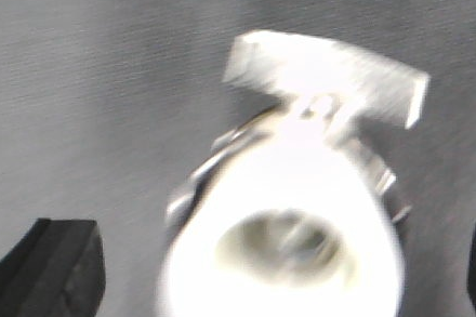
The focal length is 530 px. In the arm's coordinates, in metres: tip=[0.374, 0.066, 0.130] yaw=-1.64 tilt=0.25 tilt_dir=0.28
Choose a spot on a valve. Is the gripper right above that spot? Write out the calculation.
Valve: at (288, 250)
Where the gripper would land: (291, 225)
Error right in the picture: about -0.003 m
Error up in the picture: about -0.025 m
Picture right, in the arm's axes = (cos(yaw), sin(yaw)) = (cos(-1.64), sin(-1.64)) = (-0.069, -0.998)
Picture up, in the arm's axes = (-sin(yaw), cos(yaw)) = (0.998, -0.069)
Move = error right * picture right + error up * picture up = -0.003 * (-0.069, -0.998) + (-0.025) * (0.998, -0.069) = (-0.025, 0.005) m
Goal = tip + move = (0.374, 0.066) + (-0.025, 0.005) = (0.349, 0.071) m
Distance to move = sqrt((-0.025)^2 + 0.005^2) = 0.025 m
Lined up (within 0.02 m)? 0.025 >= 0.02, so no
